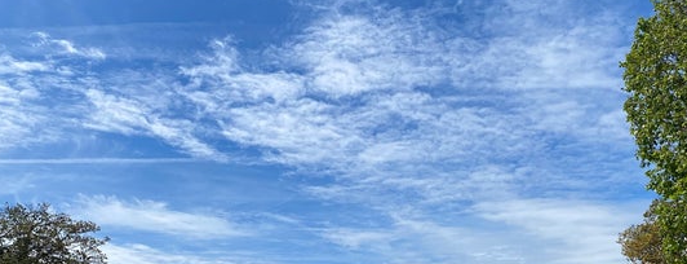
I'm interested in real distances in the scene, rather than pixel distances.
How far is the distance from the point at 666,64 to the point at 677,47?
972 mm

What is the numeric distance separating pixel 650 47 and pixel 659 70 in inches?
44.9

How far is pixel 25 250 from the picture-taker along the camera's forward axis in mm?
38154

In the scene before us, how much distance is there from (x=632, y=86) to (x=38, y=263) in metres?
32.4

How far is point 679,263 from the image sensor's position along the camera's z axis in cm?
2314

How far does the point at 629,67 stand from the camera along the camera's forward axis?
25.4 metres

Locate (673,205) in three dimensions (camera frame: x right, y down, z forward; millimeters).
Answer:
(12020, 2658, 23477)

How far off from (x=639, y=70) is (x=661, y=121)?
94.8 inches

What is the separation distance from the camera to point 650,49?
81.1 feet

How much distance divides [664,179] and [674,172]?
498 mm

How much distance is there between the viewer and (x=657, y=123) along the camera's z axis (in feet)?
77.6

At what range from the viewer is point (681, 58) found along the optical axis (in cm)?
2312

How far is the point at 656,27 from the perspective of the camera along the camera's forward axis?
24813mm

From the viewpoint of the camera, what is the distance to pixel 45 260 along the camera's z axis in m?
38.5

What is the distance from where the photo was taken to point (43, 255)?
1514 inches

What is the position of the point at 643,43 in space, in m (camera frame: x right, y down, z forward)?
(11.58, -3.41, 24.96)

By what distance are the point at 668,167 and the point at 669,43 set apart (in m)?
4.55

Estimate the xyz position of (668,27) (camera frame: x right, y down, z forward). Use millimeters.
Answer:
(12002, -3842, 23874)
